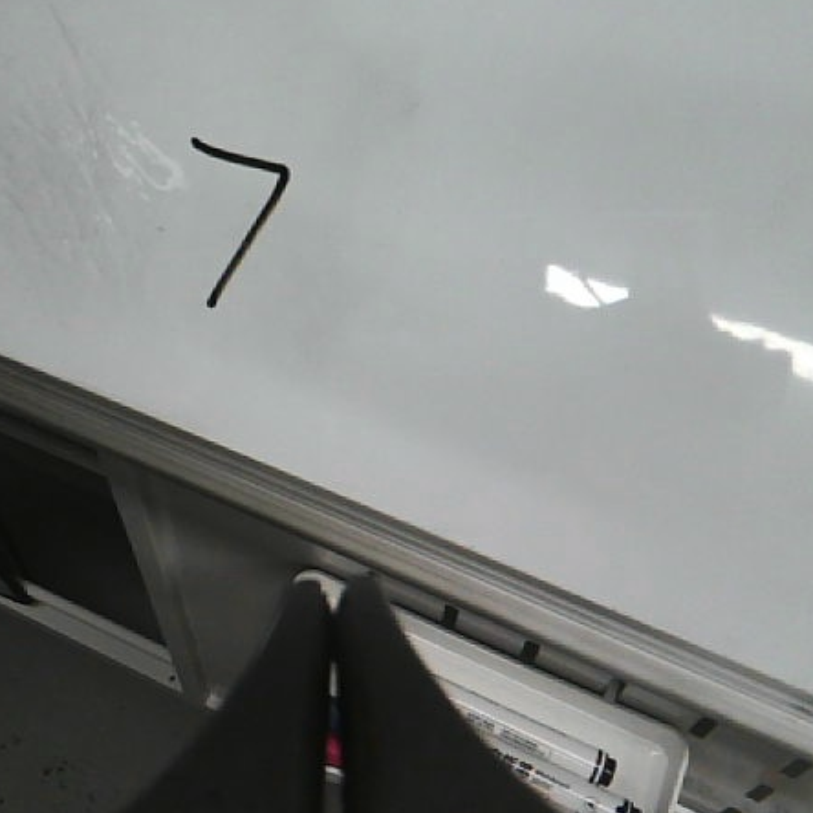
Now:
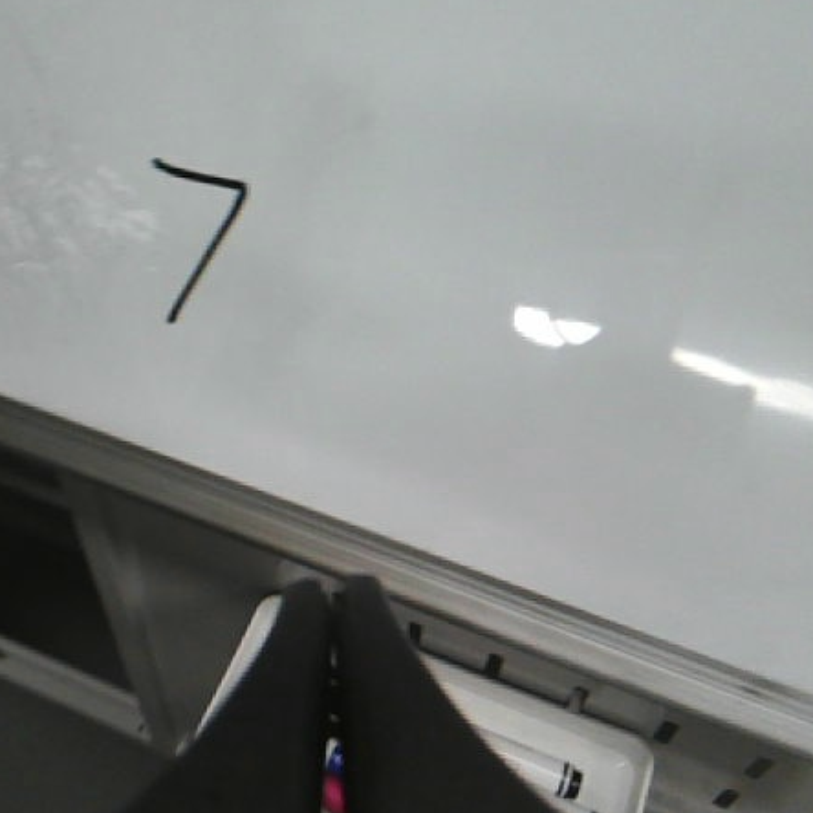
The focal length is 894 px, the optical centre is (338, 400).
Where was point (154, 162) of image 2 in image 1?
[194, 141]
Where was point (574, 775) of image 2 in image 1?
[607, 762]
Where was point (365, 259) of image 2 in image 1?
[414, 249]
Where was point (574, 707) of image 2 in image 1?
[609, 697]
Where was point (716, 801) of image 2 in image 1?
[749, 793]
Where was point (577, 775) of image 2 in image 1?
[611, 762]
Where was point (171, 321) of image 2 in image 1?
[211, 305]
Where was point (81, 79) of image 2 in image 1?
[120, 49]
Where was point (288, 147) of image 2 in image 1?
[336, 128]
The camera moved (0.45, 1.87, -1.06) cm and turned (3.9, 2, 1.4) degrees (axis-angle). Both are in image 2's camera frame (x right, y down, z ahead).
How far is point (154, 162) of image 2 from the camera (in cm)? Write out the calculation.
Same point in image 1: (194, 141)
Lens distortion: small
With the camera's turn undone = (194, 141) rotated by (-3.9, -2, -1.4) degrees = (159, 208)
Parallax in y = 208 - 162 = 46 px
Pixels from centre = 208 - 400 = -192 px
Depth = (focal length * move down - pixels from centre * move ahead) / parallax = (894 * 1.87 - (-192) * (-1.06)) / 46 = (1671.78 - 203.52) / 46 = 1468.26 / 46 = 31.9 cm
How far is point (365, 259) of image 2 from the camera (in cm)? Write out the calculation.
Same point in image 1: (414, 249)
Lens distortion: small
With the camera's turn undone = (414, 249) rotated by (-3.9, -2, -1.4) degrees = (379, 310)
Parallax in y = 310 - 259 = 51 px
Pixels from centre = 310 - 400 = -90 px
Depth = (focal length * move down - pixels from centre * move ahead) / parallax = (894 * 1.87 - (-90) * (-1.06)) / 51 = (1671.78 - 95.4) / 51 = 1576.38 / 51 = 30.9 cm
